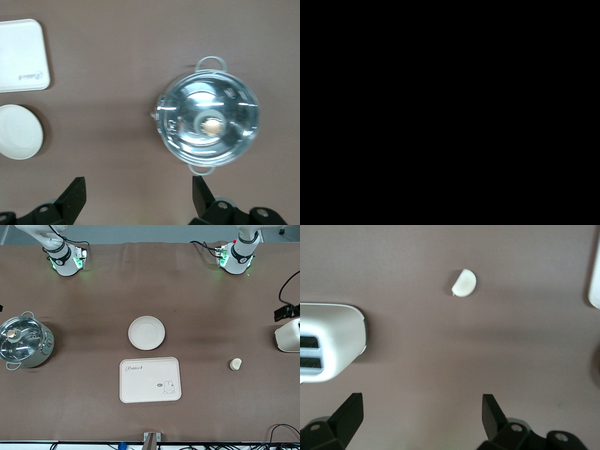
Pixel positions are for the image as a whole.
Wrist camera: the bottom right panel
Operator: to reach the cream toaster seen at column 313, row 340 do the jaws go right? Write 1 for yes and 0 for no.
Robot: 0
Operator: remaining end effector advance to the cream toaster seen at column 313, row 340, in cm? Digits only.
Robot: 22.7
